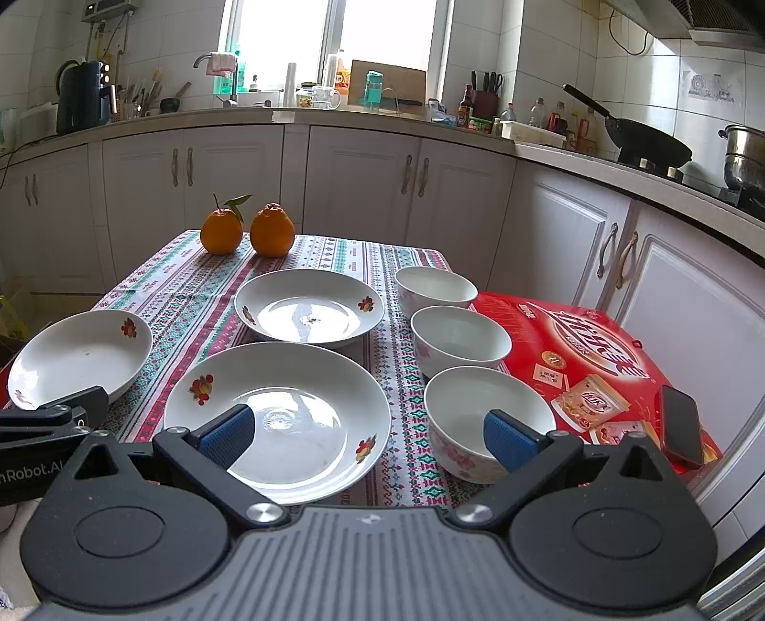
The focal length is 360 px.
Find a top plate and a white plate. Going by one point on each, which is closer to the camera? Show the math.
Top plate: at (317, 307), depth ≈ 46.4 cm
White plate: at (322, 414), depth ≈ 30.1 cm
Compare the depths: 30.1 < 46.4
Closer: white plate
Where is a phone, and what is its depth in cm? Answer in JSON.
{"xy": [670, 404], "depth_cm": 37.3}
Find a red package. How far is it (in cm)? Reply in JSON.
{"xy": [598, 382], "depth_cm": 42.2}
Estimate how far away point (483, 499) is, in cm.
6.1
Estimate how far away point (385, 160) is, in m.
1.126
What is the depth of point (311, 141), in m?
1.068
